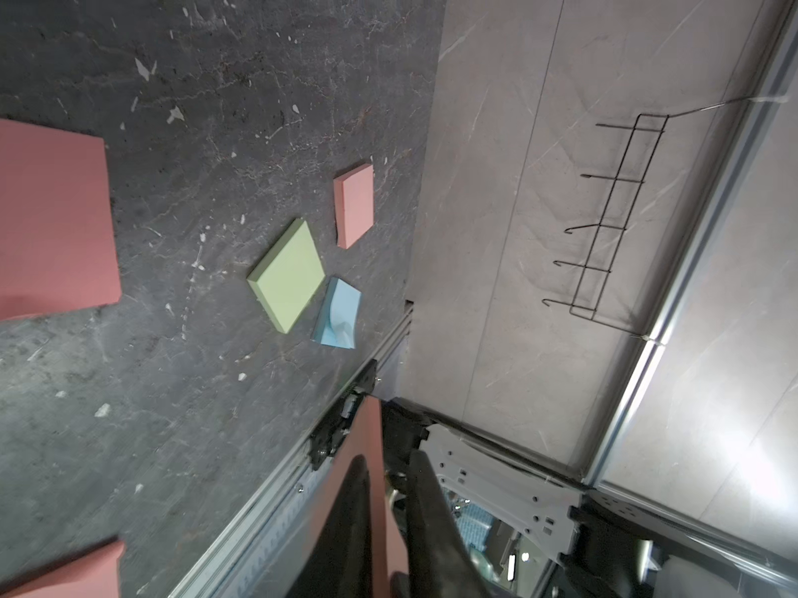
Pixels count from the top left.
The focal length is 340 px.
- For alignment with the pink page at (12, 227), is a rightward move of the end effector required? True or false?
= false
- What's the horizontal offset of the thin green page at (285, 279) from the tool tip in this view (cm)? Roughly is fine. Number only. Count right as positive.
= -10
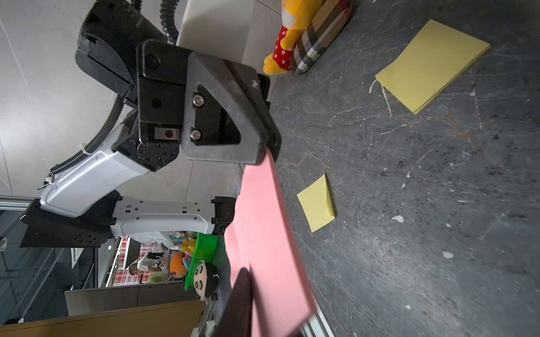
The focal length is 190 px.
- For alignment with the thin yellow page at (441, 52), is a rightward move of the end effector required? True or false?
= true
